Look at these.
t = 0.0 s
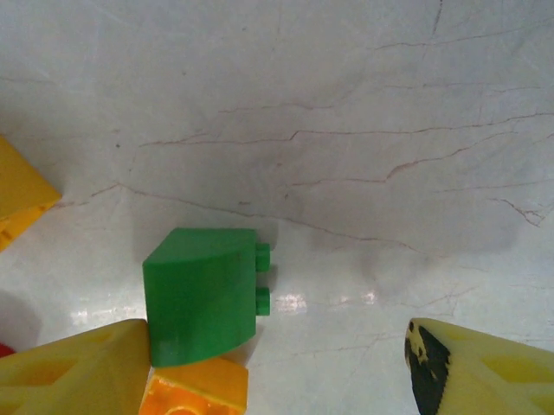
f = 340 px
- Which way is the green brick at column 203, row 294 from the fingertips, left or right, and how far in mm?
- 20 millimeters left
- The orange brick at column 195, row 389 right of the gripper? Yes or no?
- No
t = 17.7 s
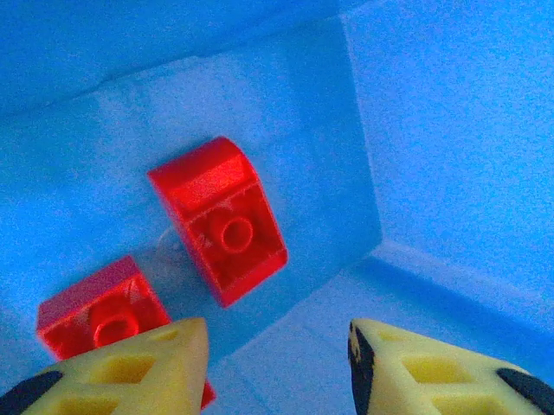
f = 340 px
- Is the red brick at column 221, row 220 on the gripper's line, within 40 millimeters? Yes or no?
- Yes
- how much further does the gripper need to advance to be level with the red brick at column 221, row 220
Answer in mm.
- About 38 millimeters
